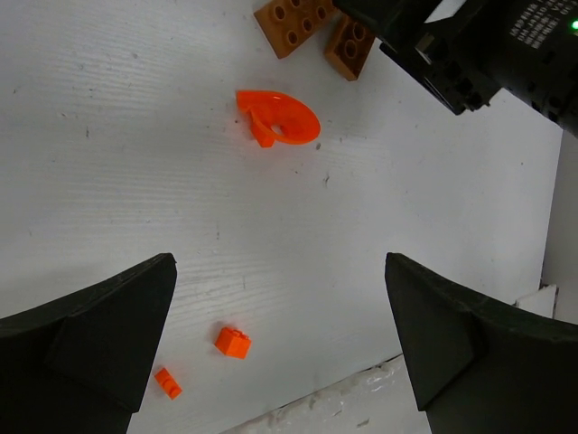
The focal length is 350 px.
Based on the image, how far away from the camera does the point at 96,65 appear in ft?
0.562

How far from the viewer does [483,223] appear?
18.11 inches

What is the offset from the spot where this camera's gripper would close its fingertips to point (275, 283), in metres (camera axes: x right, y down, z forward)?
(-0.006, 0.029, 0.110)

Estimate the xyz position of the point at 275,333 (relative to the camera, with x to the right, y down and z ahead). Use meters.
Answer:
(-0.012, 0.084, 0.267)

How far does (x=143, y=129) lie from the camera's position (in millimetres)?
189

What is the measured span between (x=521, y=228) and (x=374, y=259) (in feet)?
1.173

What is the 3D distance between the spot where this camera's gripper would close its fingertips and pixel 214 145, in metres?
0.100

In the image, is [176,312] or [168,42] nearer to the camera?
[168,42]

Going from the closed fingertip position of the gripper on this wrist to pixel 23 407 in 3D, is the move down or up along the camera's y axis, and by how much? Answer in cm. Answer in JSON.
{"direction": "down", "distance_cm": 2.0}

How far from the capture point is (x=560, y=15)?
0.490 ft

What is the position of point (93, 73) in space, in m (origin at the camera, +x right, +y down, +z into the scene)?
(-0.097, -0.073, 0.171)

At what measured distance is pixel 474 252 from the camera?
17.99 inches

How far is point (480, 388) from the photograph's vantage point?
0.076 metres

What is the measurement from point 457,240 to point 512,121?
19.4 cm

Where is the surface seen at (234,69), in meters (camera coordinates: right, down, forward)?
(-0.035, -0.094, 0.216)

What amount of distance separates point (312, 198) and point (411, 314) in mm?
161

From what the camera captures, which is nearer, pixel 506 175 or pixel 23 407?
pixel 23 407

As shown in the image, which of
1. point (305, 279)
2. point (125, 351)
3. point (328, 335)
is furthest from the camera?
point (328, 335)

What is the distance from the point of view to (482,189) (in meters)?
0.446

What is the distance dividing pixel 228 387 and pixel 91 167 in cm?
17.0

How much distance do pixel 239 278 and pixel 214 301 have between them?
0.88 inches

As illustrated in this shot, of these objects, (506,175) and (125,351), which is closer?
(125,351)

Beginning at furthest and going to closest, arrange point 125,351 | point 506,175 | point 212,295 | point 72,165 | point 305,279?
point 506,175 → point 305,279 → point 212,295 → point 72,165 → point 125,351

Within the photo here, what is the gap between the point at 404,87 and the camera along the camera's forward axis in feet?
1.048

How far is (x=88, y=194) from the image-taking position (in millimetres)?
177

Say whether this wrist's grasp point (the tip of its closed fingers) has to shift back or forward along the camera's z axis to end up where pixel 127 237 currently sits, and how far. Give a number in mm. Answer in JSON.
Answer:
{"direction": "forward", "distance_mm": 42}

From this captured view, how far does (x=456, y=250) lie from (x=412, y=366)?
1.130 ft
